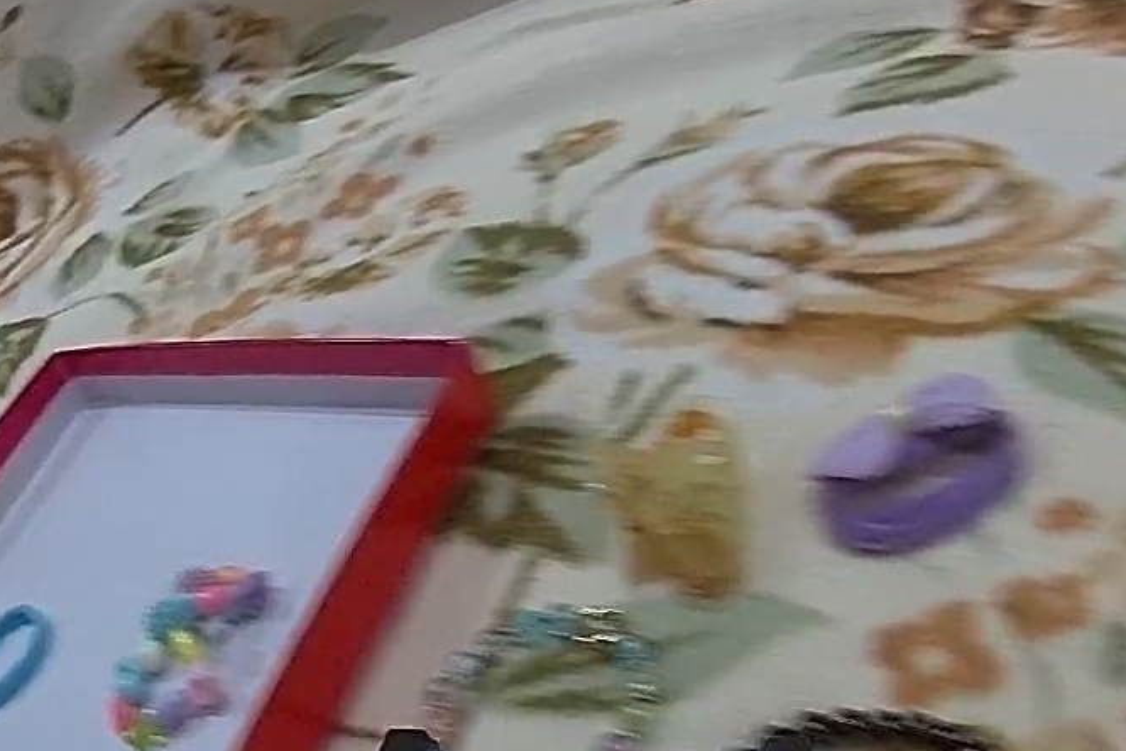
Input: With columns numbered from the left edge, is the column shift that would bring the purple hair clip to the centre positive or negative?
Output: negative
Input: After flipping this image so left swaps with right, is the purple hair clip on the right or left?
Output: left
